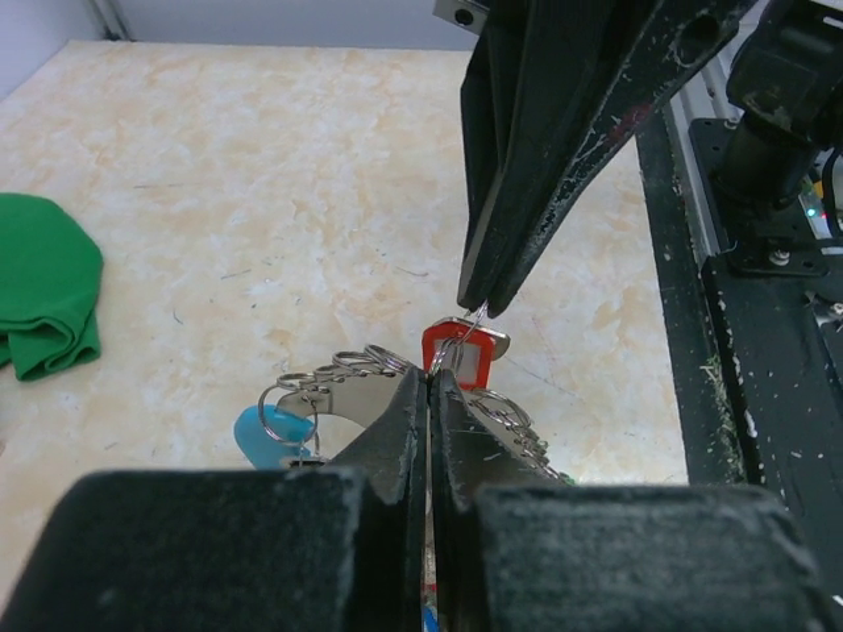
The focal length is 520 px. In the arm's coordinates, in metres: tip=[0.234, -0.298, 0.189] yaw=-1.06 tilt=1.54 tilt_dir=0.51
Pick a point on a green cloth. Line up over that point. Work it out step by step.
Green cloth: pixel (50, 262)
Going straight down, the gripper lands at: (467, 542)
Gap right in the image: about -0.313 m
Gap up in the image: about 0.199 m
Image right, in the arm's axes = (cos(yaw), sin(yaw)) = (cos(-1.06), sin(-1.06)) = (0.489, -0.872)
Image up, in the arm's axes = (-sin(yaw), cos(yaw)) = (0.872, 0.489)
Move = gap right * image right + gap up * image up = -0.313 * (0.489, -0.872) + 0.199 * (0.872, 0.489) = (0.020, 0.370) m
Goal = tip + move = (0.234, -0.298) + (0.020, 0.370) = (0.254, 0.072) m
Distance to move = sqrt(0.020^2 + 0.370^2) = 0.371 m
Lined up before moving (within 0.02 m)? 0.371 >= 0.02, so no
